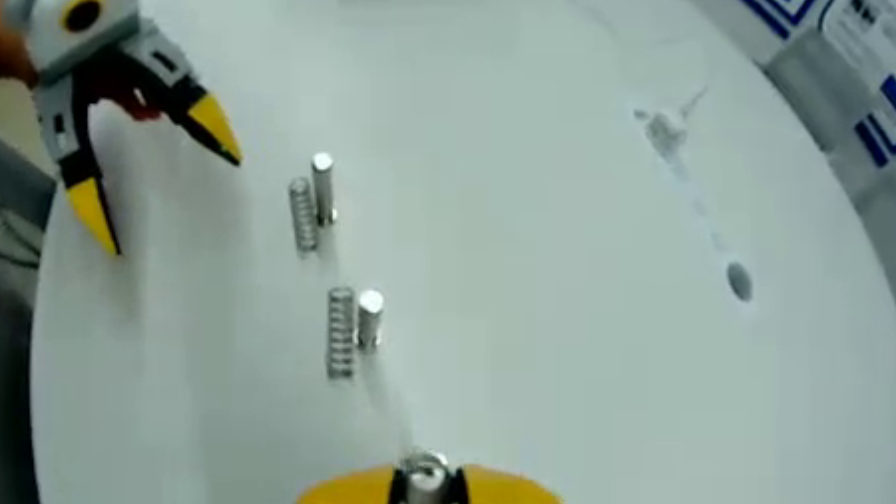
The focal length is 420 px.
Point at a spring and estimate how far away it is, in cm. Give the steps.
Location: (341, 325)
Edges: (341, 287), (341, 377)
Apparent size = 377 - 287 = 90 px
Real size ≈ 5.5 cm
Distance = focal length * real size / apparent size = 420 * 5.5 / 90 = 25.7 cm
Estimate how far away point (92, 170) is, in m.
0.174
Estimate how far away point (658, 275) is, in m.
0.307
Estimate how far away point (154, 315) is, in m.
0.225
